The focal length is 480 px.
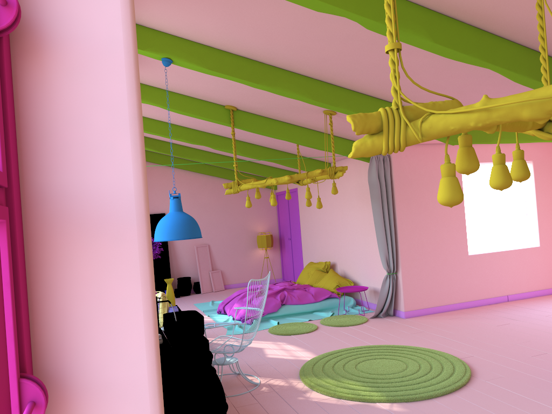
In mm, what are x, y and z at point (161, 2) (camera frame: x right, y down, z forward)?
(-1088, -2006, 4563)

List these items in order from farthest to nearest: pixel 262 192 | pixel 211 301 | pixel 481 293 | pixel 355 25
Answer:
pixel 262 192 > pixel 211 301 > pixel 481 293 > pixel 355 25

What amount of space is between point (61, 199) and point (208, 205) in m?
12.4

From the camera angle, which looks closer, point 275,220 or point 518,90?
point 518,90

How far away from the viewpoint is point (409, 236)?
8115 millimetres

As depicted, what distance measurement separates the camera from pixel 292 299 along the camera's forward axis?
9.02 meters

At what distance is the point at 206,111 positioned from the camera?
7387 millimetres

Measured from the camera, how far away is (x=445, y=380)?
195 inches

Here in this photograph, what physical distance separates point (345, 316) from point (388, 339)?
1.65 m

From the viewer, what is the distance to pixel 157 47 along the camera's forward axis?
204 inches

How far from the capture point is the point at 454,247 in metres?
8.41

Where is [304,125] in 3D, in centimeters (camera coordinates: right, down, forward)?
(47, -142, 779)

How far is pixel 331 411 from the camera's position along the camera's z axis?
447 centimetres

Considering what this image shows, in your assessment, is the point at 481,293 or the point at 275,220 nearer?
the point at 481,293

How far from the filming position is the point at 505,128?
236 centimetres

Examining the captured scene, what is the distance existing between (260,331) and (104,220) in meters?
7.33

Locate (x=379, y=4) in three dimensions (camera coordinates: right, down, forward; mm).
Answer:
(815, -1637, 3754)

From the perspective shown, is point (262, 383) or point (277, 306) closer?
point (262, 383)

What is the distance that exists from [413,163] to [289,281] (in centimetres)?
394

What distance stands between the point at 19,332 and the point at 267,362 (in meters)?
5.74

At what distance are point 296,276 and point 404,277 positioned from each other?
4943 millimetres

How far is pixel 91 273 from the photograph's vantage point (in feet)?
2.63

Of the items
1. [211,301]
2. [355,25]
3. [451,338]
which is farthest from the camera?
[211,301]
